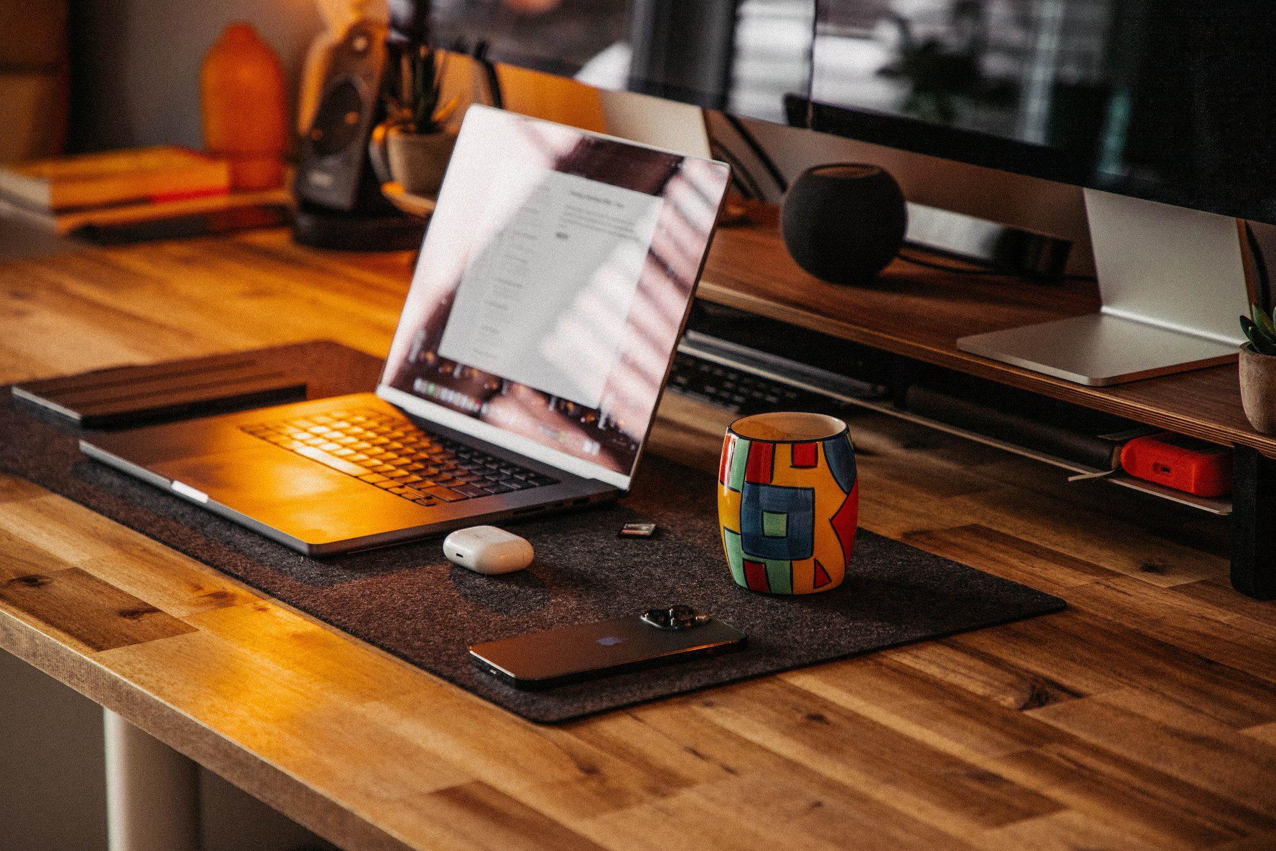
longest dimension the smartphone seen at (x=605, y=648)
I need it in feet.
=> 0.5 feet.
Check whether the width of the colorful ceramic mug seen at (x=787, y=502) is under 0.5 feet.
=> Yes.
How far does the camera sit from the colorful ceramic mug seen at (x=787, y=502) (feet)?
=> 4.3 feet.
